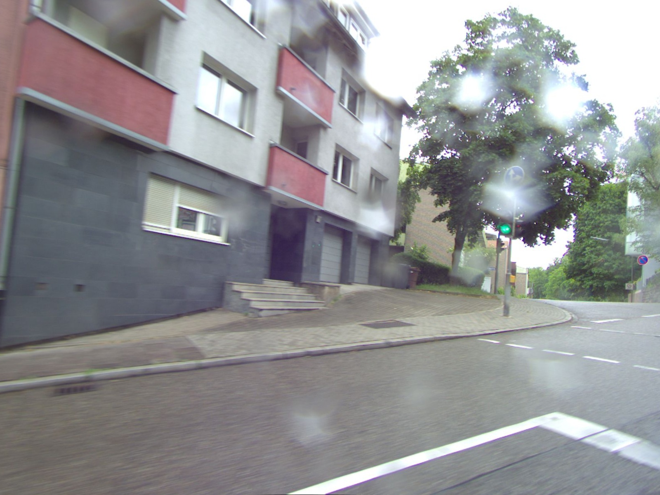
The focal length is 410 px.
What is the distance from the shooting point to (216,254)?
392 inches

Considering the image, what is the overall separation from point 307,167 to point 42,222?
24.9ft

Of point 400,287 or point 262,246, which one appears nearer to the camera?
point 262,246

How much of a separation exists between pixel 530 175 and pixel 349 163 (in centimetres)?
876

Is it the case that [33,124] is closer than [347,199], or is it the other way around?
[33,124]

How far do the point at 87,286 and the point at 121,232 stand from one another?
1184 millimetres

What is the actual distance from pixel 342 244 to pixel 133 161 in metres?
9.40

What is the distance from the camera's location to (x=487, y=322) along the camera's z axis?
414 inches

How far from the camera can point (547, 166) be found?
18.6 m

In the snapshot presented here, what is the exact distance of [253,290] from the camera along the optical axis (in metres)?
10.3

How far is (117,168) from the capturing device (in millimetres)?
7592

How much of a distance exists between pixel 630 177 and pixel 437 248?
58.1 ft

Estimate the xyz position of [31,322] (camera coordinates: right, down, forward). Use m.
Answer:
(-4.88, 1.18, 6.38)

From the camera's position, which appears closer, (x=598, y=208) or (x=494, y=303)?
(x=494, y=303)

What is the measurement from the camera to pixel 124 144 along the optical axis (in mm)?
7718

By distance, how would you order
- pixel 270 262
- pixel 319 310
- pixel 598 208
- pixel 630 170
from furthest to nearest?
pixel 598 208 → pixel 630 170 → pixel 270 262 → pixel 319 310

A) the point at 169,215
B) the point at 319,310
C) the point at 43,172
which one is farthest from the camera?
the point at 319,310

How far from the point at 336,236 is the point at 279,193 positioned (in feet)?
15.5

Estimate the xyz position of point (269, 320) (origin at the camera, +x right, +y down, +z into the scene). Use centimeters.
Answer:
(-138, 159, 915)

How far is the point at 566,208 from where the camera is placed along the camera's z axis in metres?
17.4

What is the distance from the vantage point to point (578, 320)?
448 inches

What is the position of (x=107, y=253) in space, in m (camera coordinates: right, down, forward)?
(-4.22, 0.10, 7.49)

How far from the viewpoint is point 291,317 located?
973cm
